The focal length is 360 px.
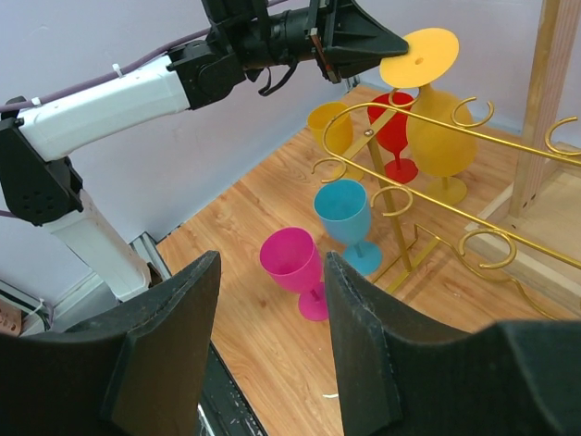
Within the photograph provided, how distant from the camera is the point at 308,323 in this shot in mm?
616

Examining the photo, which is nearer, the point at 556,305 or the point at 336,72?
the point at 336,72

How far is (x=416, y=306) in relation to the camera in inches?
22.44

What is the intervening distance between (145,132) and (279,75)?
370mm

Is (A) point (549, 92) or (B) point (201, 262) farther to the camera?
(A) point (549, 92)

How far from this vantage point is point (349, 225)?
528 millimetres

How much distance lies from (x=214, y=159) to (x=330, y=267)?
85.9 centimetres

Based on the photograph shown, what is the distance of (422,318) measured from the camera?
0.270 feet

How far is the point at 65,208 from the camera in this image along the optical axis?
0.435 metres

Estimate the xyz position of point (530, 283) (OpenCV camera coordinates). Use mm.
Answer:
(347, 95, 520)

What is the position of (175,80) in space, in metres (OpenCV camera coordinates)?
(-0.131, -0.157, 0.406)

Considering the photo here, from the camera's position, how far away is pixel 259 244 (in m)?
0.768

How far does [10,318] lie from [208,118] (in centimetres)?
66.9

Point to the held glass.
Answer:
(435, 105)

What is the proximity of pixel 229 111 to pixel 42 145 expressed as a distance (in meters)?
0.557

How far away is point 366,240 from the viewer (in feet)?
2.241

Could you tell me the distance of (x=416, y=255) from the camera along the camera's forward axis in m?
0.626

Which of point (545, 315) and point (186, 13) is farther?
point (186, 13)
